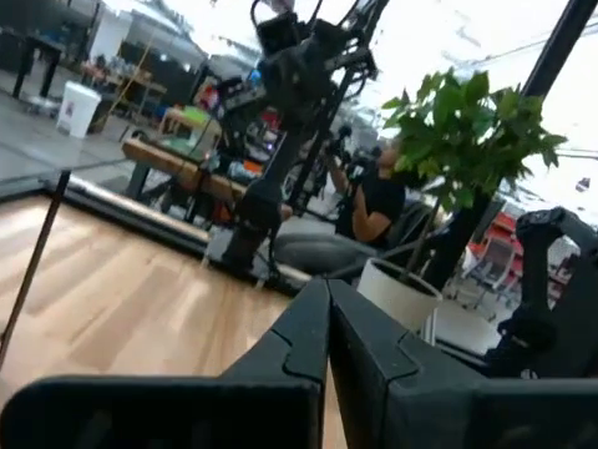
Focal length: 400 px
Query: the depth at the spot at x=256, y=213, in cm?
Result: 73.9 cm
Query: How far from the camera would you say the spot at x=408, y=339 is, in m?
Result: 0.071 m
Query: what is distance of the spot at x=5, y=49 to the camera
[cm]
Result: 492.6 cm
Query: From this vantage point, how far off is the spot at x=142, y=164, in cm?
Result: 177.6 cm
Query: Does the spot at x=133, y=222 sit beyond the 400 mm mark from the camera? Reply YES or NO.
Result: YES
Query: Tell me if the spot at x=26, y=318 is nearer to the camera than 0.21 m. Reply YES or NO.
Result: NO
